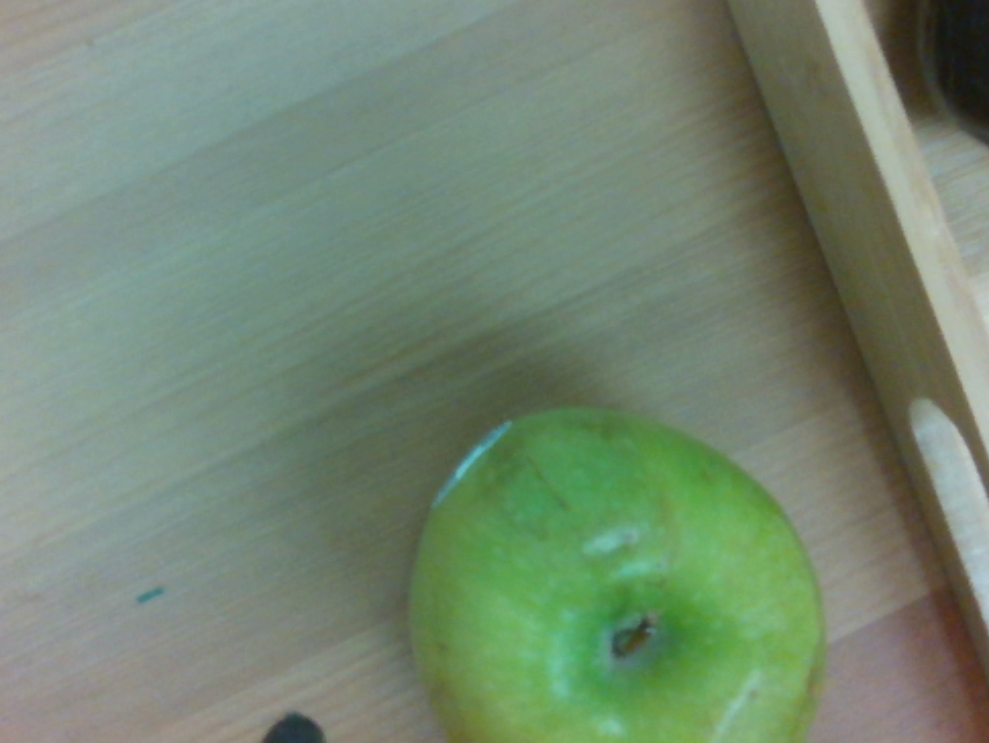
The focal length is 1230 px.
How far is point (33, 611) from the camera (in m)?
0.249
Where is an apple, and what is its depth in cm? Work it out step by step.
Pixel: (618, 590)
Endpoints: (412, 581), (816, 581)
Size in pixels = 816 − 412 = 404 px
Physical size ≈ 6.5 cm
Distance = focal length × physical size / size in pixels = 1230 × 6.5 / 404 = 19.8 cm
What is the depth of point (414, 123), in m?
0.254
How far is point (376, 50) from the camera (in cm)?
25.4
